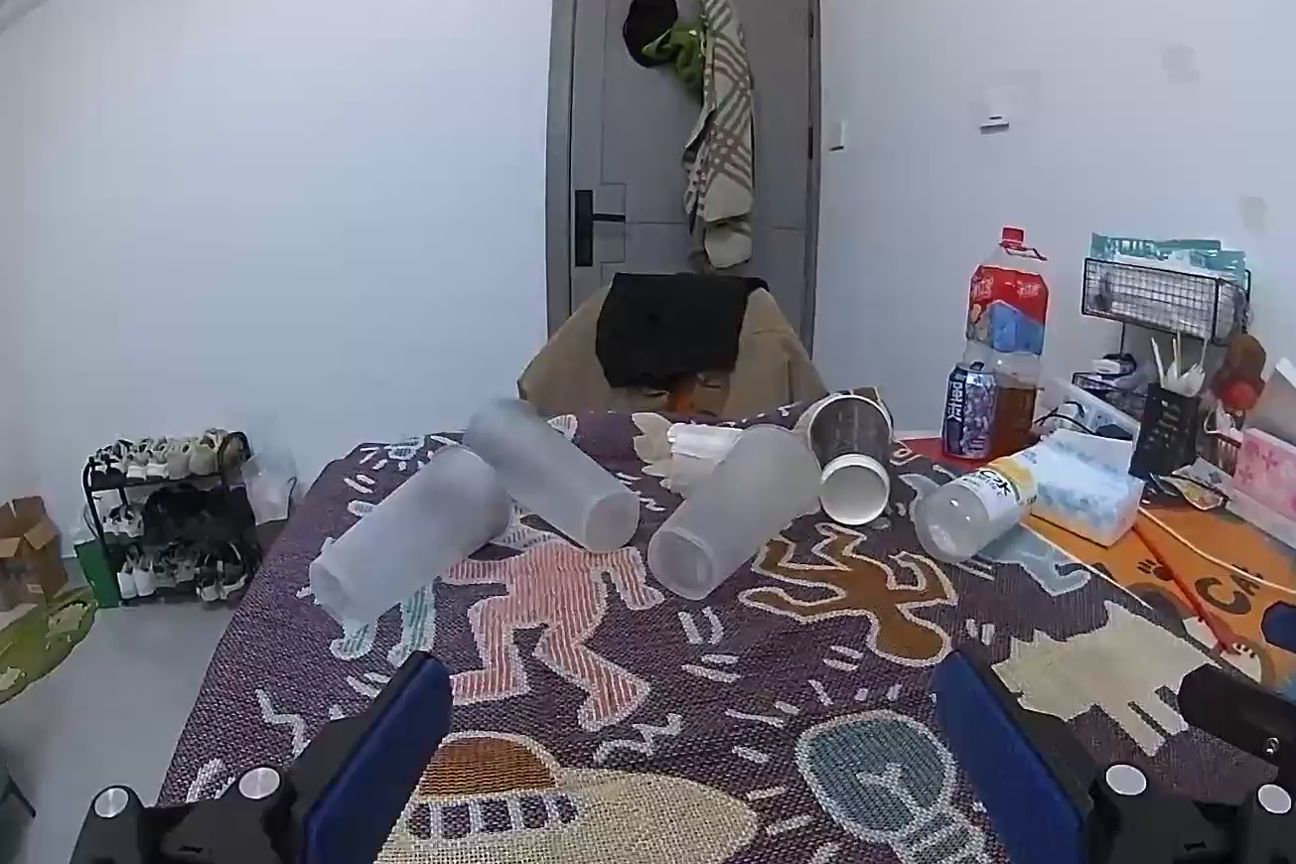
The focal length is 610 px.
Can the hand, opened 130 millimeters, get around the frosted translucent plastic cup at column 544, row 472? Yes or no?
Yes.

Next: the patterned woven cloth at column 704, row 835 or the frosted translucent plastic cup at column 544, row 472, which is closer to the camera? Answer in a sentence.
Of the patterned woven cloth at column 704, row 835 and the frosted translucent plastic cup at column 544, row 472, the shallower in depth is the patterned woven cloth.

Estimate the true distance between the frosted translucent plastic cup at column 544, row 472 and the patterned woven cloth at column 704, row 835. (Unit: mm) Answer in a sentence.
Measured point to point, the frosted translucent plastic cup at column 544, row 472 and the patterned woven cloth at column 704, row 835 are 331 millimeters apart.

